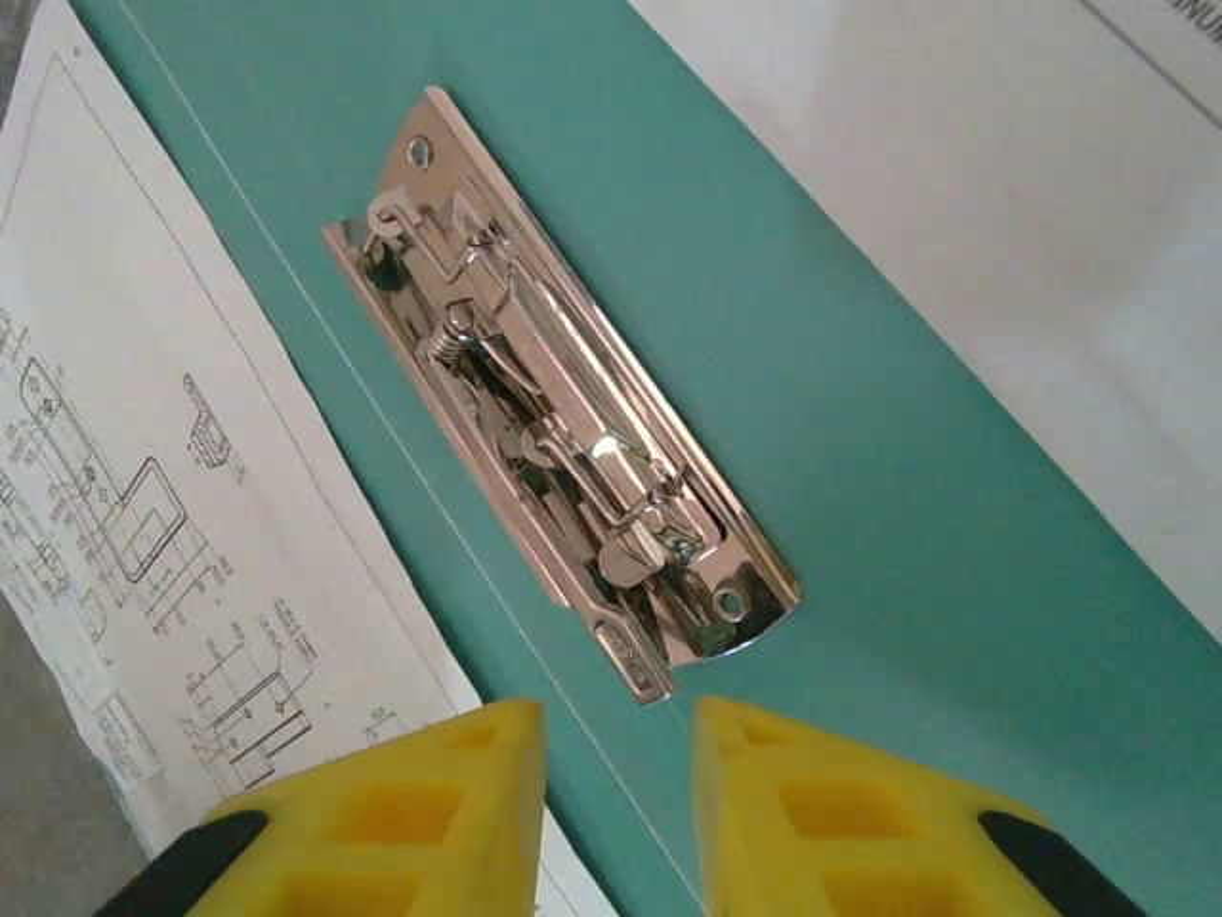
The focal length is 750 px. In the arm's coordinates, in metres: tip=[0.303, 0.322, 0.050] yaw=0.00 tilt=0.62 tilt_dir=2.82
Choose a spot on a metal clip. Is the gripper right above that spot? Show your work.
Metal clip: at (621, 514)
Where the gripper would land: (715, 646)
Offset right in the picture ≈ -0.016 m
Offset up in the picture ≈ 0.018 m
Picture right, in the arm's axes = (cos(yaw), sin(yaw)) = (cos(0.00), sin(0.00)) = (1.000, 0.000)
Picture up, in the arm's axes = (-sin(yaw), cos(yaw)) = (0.000, 1.000)
Move = offset right * picture right + offset up * picture up = -0.016 * (1.000, 0.000) + 0.018 * (0.000, 1.000) = (-0.016, 0.018) m
Target = tip + move = (0.303, 0.322) + (-0.016, 0.018) = (0.287, 0.340) m
Length of the move = sqrt((-0.016)^2 + 0.018^2) = 0.024 m
Lined up (within 0.02 m)? 0.024 >= 0.02, so no
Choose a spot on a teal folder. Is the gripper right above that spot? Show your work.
Teal folder: at (978, 629)
Where the gripper would land: (715, 646)
Offset right in the picture ≈ 0.036 m
Offset up in the picture ≈ 0.012 m
Picture right, in the arm's axes = (cos(yaw), sin(yaw)) = (cos(0.00), sin(0.00)) = (1.000, 0.000)
Picture up, in the arm's axes = (-sin(yaw), cos(yaw)) = (0.000, 1.000)
Move = offset right * picture right + offset up * picture up = 0.036 * (1.000, 0.000) + 0.012 * (0.000, 1.000) = (0.036, 0.012) m
Target = tip + move = (0.303, 0.322) + (0.036, 0.012) = (0.339, 0.334) m
Length of the move = sqrt(0.036^2 + 0.012^2) = 0.038 m
Lined up (within 0.02 m)? 0.038 >= 0.02, so no
